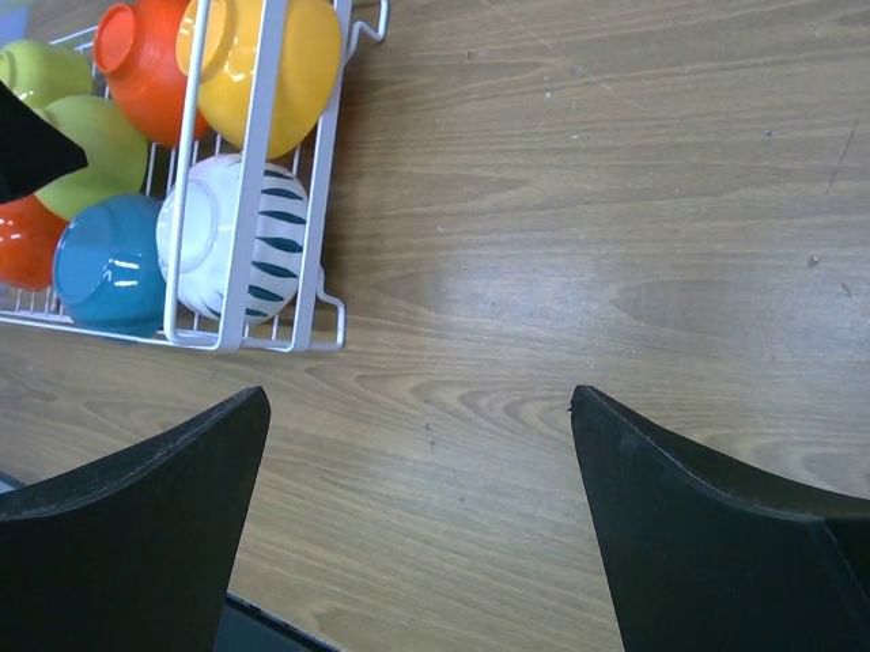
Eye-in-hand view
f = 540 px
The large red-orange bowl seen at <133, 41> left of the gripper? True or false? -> true
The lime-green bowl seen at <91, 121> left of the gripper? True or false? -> true
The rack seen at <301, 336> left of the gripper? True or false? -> true
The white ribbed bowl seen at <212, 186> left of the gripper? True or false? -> true
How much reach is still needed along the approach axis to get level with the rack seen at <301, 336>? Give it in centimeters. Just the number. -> 12.9
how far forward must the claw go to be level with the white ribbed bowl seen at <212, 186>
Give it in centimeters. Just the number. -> 18.3
